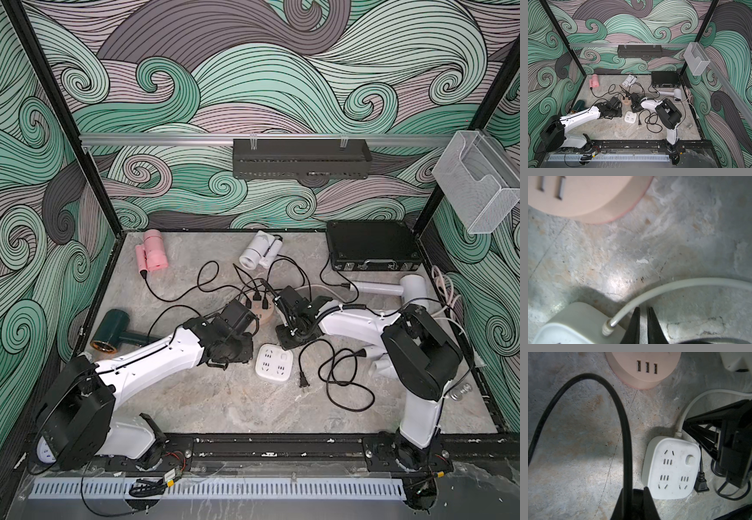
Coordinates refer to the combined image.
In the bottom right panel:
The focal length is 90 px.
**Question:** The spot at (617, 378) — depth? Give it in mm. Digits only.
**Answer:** 143

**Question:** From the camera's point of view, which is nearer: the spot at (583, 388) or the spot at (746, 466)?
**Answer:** spot at (746, 466)

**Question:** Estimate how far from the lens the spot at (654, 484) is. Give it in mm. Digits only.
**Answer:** 149

